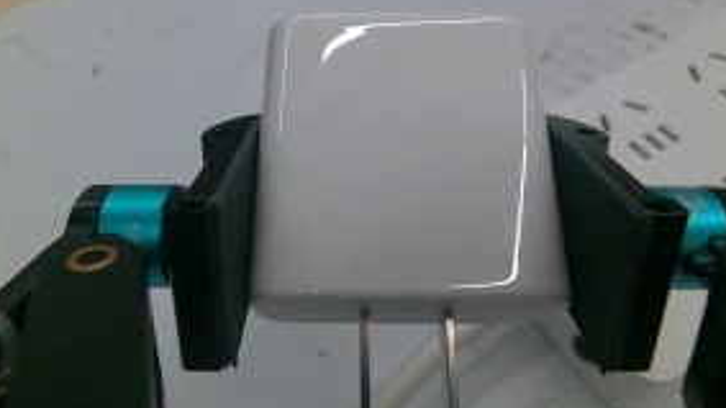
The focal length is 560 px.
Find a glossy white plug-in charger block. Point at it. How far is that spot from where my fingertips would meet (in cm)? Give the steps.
Where the fingertips would meet: pixel (399, 160), depth: about 11.2 cm
Glossy white plug-in charger block: pixel (406, 227), depth: about 7.3 cm
Ahead = object depth - fingertip depth = 7.3 - 11.2 = -3.9 cm
Right of the fingertips: about -0.2 cm
Down from the fingertips: about 0.8 cm
Straight-line distance = sqrt(ahead^2 + right^2 + down^2) = sqrt((-3.9)^2 + (-0.2)^2 + 0.8^2) = 4.0 cm
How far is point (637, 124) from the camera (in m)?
0.186
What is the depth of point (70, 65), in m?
0.290
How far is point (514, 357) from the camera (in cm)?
17.3
